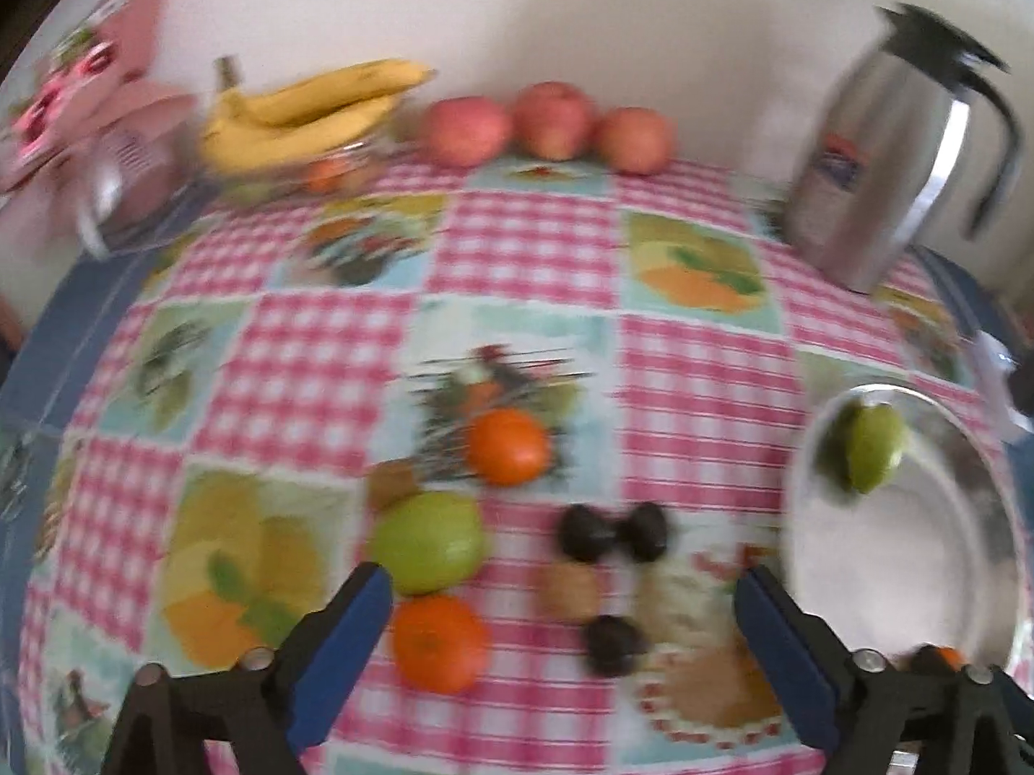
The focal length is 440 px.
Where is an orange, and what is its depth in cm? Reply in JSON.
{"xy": [440, 644], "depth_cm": 14.2}
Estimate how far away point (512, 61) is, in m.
0.302
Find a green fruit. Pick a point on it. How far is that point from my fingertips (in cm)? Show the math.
Where the fingertips would meet: at (557, 555), depth: about 13.1 cm
Green fruit: at (428, 539), depth: about 15.8 cm
Ahead = object depth - fingertip depth = 15.8 - 13.1 = 2.7 cm
Right of the fingertips: about -4.9 cm
Down from the fingertips: about 0.3 cm
Total distance = sqrt(ahead^2 + right^2 + down^2) = sqrt(2.7^2 + (-4.9)^2 + 0.3^2) = 5.6 cm
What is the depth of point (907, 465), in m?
0.233
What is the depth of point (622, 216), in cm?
31.0
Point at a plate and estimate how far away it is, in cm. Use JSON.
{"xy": [902, 565], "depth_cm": 20.3}
